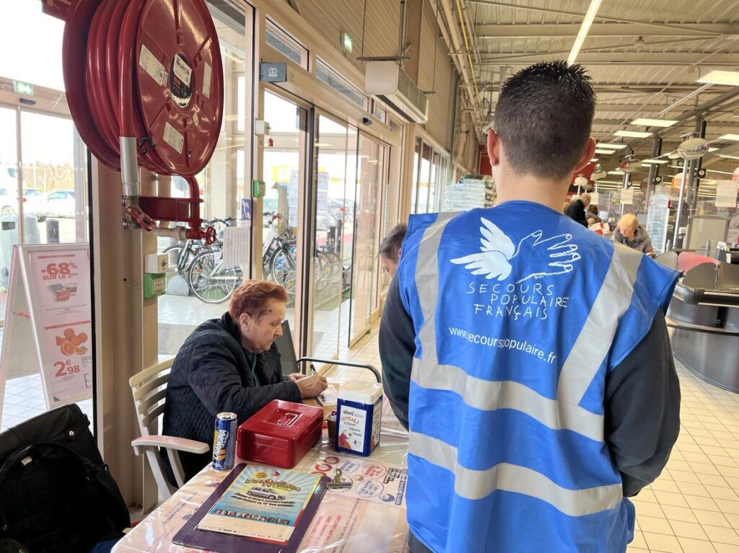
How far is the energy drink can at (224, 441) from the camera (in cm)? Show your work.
Edge pixels: (227, 412), (222, 471)
True size ~ 18.5 cm
Apparent size = sqrt((227 - 222)**2 + (471 - 412)**2) = 59 px
Focal length ~ 500 px
Depth = focal length * true size / apparent size = 500 * 18.5 / 59 = 156.8 cm
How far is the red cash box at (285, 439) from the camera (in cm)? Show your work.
Edge pixels: (237, 434), (321, 434)
True size ~ 27.4 cm
Apparent size = 321 - 237 = 84 px
Depth = focal length * true size / apparent size = 500 * 27.4 / 84 = 163.1 cm
